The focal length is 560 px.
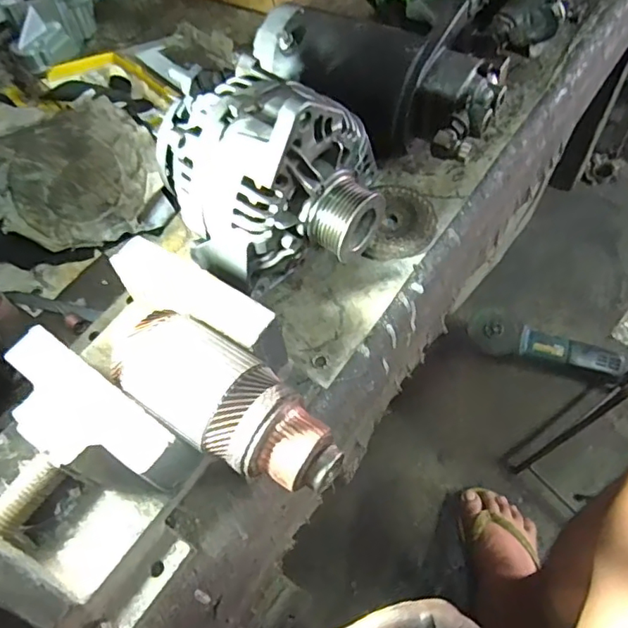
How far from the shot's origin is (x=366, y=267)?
1.749 feet

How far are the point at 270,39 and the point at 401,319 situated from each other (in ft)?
1.028

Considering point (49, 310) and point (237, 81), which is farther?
point (49, 310)

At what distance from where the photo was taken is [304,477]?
34.7cm

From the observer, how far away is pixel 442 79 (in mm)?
521

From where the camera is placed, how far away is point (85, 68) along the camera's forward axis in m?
0.680

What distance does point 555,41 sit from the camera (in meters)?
0.695

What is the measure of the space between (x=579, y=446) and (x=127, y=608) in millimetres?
883

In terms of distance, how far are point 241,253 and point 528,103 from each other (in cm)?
41.4

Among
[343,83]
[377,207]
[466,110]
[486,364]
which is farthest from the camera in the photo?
[486,364]

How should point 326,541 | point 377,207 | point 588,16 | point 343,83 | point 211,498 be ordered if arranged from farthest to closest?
point 326,541 > point 588,16 > point 343,83 > point 377,207 > point 211,498

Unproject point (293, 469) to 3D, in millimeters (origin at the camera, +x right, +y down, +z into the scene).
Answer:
(-13, 97, 345)

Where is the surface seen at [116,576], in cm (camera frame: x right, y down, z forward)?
(-13.4, 17.9, 37.4)

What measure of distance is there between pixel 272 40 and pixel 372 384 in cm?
35.9

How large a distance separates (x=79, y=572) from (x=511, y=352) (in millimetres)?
840

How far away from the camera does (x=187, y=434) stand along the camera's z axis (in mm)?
363

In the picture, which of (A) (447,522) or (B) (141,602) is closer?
(B) (141,602)

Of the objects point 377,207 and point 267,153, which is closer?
point 267,153

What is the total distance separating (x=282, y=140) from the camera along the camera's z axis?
1.313 feet

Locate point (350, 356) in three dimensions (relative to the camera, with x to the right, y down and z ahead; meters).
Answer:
(0.032, 0.037, 0.482)

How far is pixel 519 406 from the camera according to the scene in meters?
1.007

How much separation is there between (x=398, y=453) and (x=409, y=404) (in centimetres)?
9.2

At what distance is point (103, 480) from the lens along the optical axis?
1.284ft
